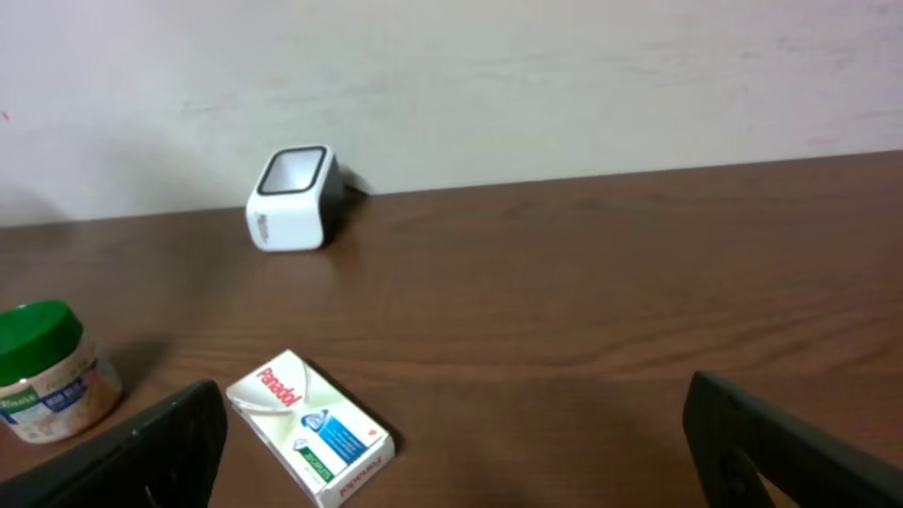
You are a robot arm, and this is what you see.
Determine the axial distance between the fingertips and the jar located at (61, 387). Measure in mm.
I'd say 166 mm.

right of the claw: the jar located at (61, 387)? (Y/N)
N

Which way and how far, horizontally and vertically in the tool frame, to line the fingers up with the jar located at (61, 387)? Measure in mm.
The gripper should go 261 mm left and 138 mm down.

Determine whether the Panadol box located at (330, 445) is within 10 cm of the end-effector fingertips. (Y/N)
N

